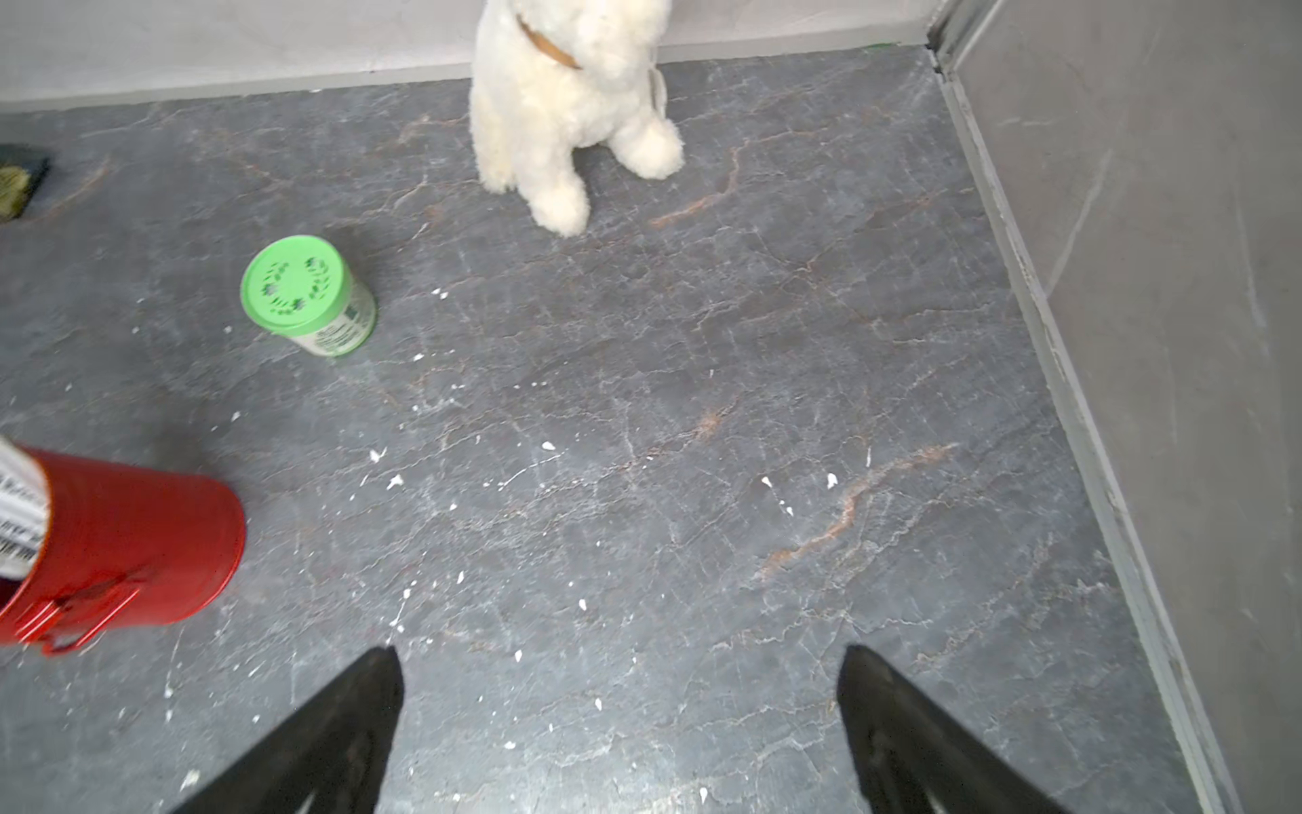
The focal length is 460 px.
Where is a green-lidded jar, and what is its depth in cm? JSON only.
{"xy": [305, 298], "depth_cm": 30.8}
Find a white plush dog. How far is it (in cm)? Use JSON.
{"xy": [567, 89], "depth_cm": 28.7}
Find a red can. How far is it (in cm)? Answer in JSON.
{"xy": [142, 549], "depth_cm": 24.3}
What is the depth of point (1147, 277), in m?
0.315
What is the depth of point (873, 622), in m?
0.306
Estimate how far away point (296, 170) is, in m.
0.393
